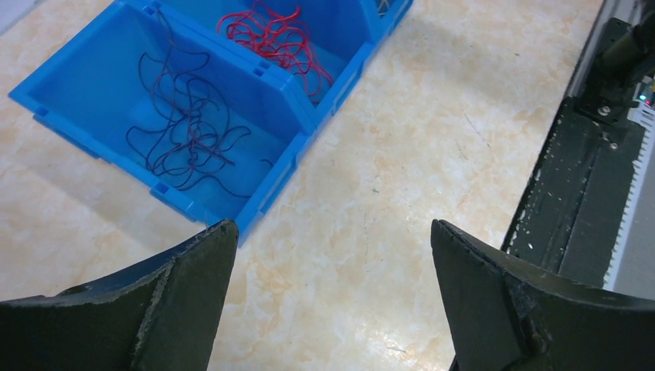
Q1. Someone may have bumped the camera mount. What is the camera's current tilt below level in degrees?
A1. roughly 71 degrees

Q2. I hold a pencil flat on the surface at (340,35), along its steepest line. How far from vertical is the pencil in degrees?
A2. roughly 3 degrees

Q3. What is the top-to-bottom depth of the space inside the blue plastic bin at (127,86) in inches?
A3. roughly 4.2in

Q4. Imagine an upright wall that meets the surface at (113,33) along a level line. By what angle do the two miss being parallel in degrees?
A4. roughly 1 degree

